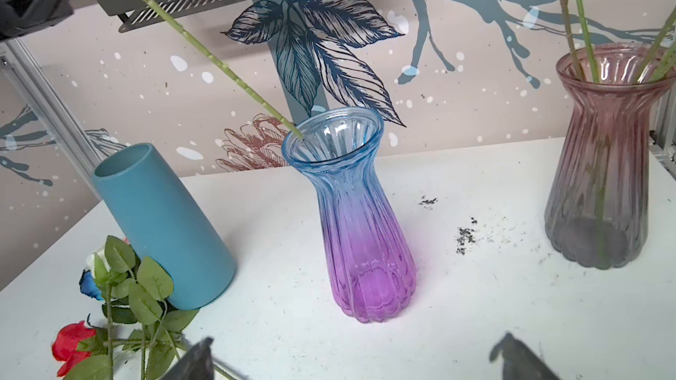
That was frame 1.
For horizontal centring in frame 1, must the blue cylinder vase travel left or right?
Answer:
Right
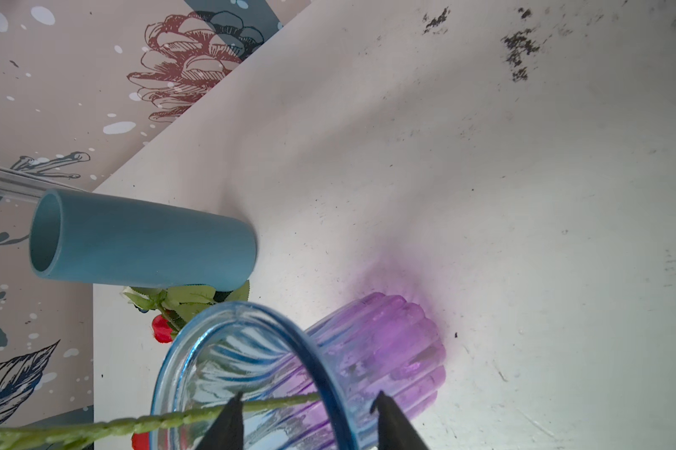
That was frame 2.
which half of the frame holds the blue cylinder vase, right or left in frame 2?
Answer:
Left
